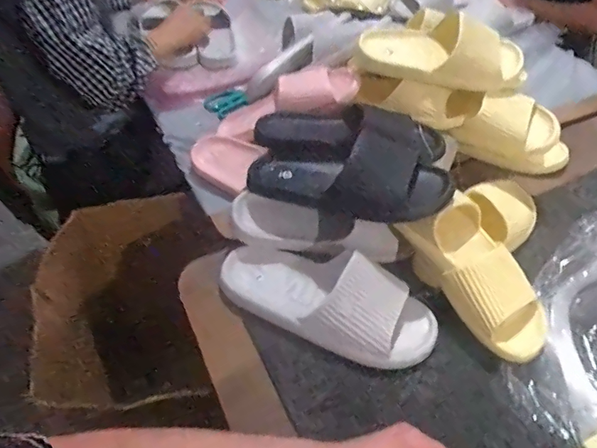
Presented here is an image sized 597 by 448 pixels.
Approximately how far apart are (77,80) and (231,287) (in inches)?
16.33

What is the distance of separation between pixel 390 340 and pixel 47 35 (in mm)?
633

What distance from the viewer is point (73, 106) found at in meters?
0.795

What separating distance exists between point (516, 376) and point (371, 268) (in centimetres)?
22.2

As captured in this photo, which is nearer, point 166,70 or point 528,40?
point 166,70

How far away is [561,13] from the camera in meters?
1.217

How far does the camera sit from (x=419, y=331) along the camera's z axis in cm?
56.6

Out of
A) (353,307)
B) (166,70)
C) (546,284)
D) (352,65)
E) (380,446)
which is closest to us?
(380,446)

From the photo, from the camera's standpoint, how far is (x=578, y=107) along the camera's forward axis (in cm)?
91.6

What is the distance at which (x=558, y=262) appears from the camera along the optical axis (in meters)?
0.645

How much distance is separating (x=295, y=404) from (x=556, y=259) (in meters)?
0.423

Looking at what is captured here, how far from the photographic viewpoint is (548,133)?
2.240 feet

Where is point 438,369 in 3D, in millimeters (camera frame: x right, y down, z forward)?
(171, 178, 554)

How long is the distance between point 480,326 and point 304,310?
21.6 centimetres

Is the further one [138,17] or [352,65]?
[138,17]

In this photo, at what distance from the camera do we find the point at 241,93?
867 mm

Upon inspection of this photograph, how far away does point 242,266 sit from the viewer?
601mm

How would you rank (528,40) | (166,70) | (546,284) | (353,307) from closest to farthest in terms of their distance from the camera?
(353,307), (546,284), (166,70), (528,40)

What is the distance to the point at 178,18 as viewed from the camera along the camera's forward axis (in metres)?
0.904

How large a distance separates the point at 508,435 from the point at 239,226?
40.4 cm

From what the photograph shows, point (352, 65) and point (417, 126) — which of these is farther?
point (352, 65)

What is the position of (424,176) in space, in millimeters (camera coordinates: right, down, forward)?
(158, -59, 565)

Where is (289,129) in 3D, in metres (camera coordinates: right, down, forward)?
(-0.014, -0.145, 0.697)
